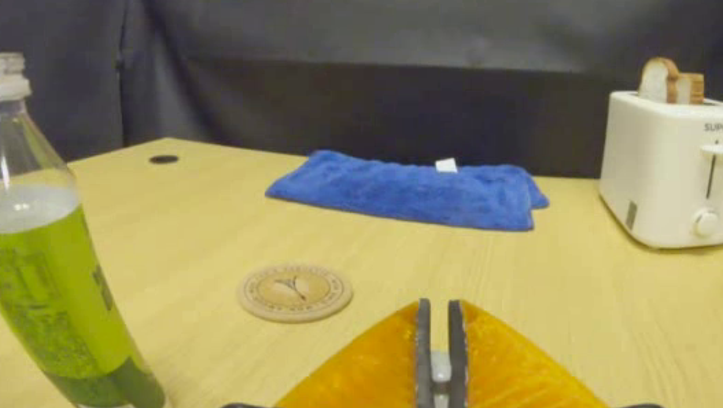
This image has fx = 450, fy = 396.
Question: If I'm looking through this camera, how far away is the spot at (522,280) in cm? No need to be exact. Digits only.
Answer: 37

Question: Tell me the distance between the camera and the spot at (214,231). In cm, please. No need to be exact. Digits only.
Answer: 48

Question: Where along the depth axis is the spot at (441,25), counting from the camera in cm? No need to be exact. Digits only.
Answer: 68

Question: I need to know: is the spot at (368,124) over 40 cm from the camera?
Answer: Yep

Question: Tell me how far into the scene the spot at (425,173) sits, measured from the camera. In cm, please. No need to be exact. Digits only.
Answer: 64

